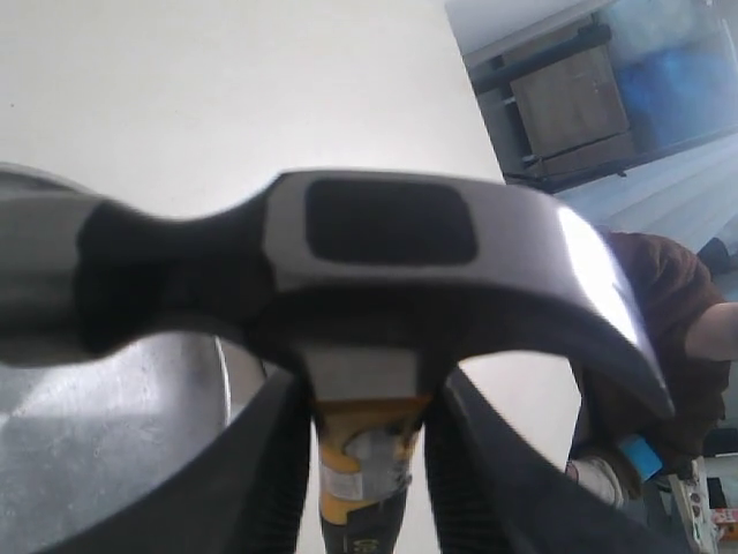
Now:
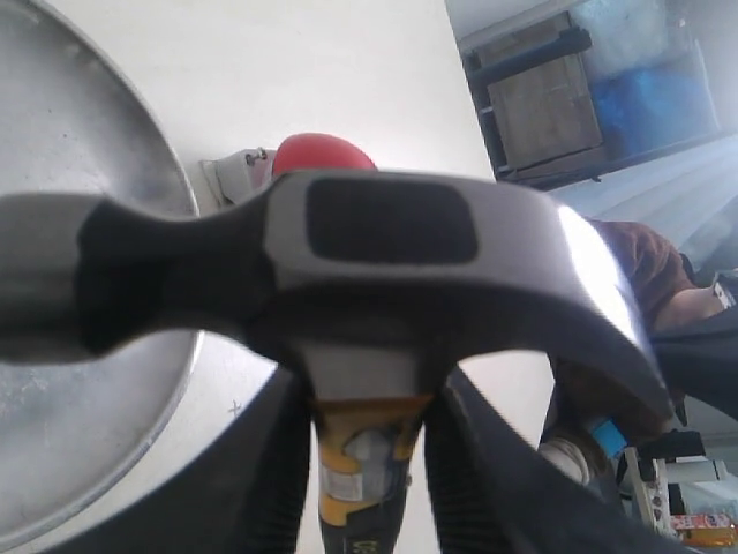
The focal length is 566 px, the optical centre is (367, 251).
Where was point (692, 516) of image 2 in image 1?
[733, 509]
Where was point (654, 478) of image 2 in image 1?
[692, 475]
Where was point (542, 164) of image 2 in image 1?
[568, 153]
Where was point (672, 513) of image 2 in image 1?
[713, 506]
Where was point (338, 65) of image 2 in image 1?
[348, 136]
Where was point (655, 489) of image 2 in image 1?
[693, 486]
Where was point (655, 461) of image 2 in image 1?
[694, 460]
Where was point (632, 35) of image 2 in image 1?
[656, 16]
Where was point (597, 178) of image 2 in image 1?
[623, 173]
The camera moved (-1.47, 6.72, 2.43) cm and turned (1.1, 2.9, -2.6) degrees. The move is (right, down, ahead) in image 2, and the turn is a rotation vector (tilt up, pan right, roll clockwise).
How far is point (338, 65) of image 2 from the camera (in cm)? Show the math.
In image 1: (348, 136)
Lens distortion: small
Corrected for the turn = (348, 136) rotated by (-1.1, -2.9, 2.6) degrees = (324, 146)
Disparity in y = 146 − 65 = 81 px
Pixels from centre = 146 − 251 = -105 px
Depth = (focal length × move down − pixels from centre × move ahead) ÷ disparity = (566 × 6.72 − (-105) × 2.43) ÷ 81 = (3803.52 − (-255.15)) ÷ 81 = 4058.67 ÷ 81 = 50.1 cm
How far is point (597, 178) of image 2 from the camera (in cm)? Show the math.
In image 1: (623, 173)
Lens distortion: small
Corrected for the turn = (623, 173) rotated by (-1.1, -2.9, 2.6) degrees = (592, 196)
Disparity in y = 196 − 178 = 18 px
Pixels from centre = 196 − 251 = -55 px
Depth = (focal length × move down − pixels from centre × move ahead) ÷ disparity = (566 × 6.72 − (-55) × 2.43) ÷ 18 = (3803.52 − (-133.65)) ÷ 18 = 3937.17 ÷ 18 = 218.7 cm
